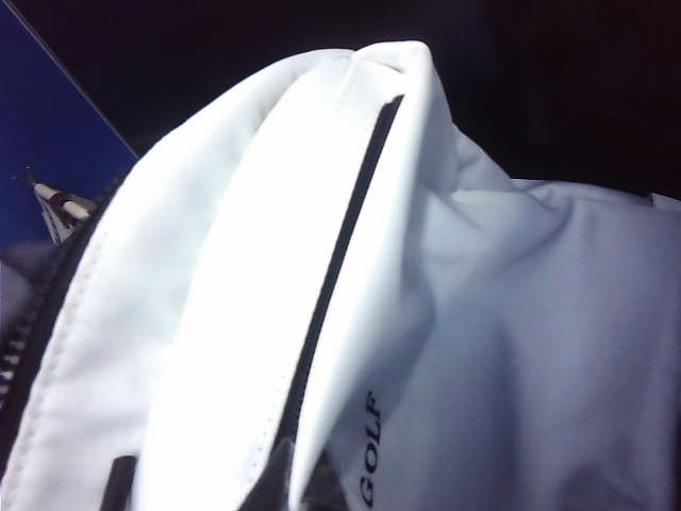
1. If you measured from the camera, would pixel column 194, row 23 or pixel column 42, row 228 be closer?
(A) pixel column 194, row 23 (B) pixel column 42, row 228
A
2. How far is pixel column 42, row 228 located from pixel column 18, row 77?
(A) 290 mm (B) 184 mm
B
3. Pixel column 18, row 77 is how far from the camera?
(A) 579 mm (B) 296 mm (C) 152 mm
A
